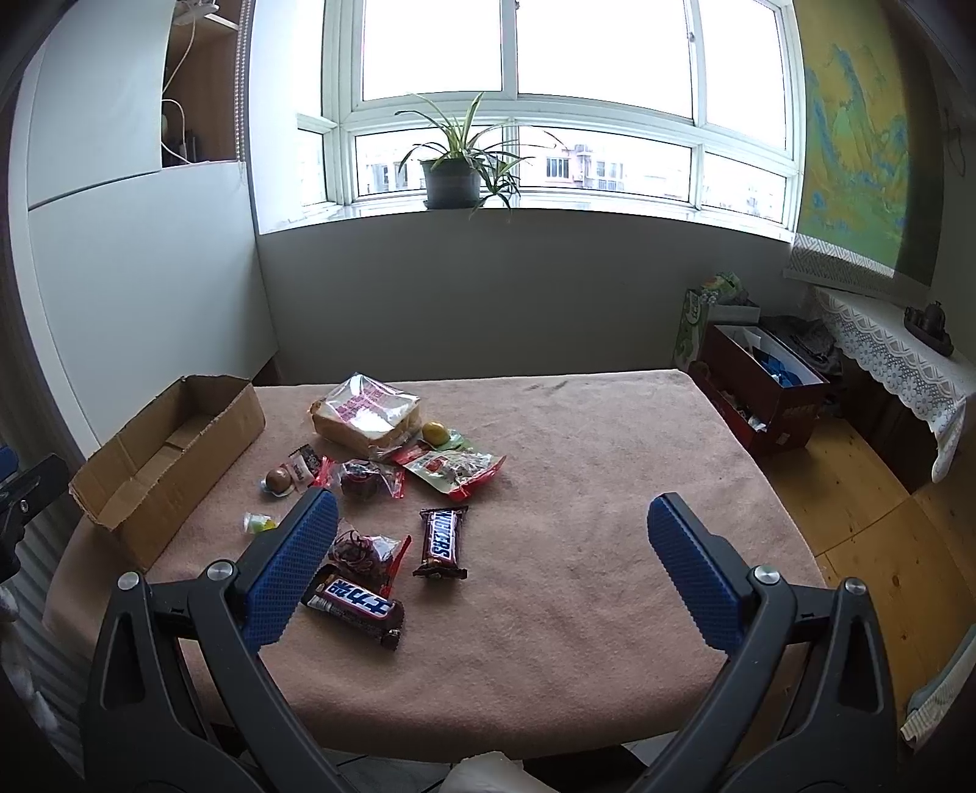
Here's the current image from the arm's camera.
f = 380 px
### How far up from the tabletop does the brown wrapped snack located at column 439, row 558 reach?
Approximately 2.2 cm

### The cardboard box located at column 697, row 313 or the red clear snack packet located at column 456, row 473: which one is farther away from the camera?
The cardboard box

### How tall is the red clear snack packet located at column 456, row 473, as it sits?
Approximately 1.6 cm

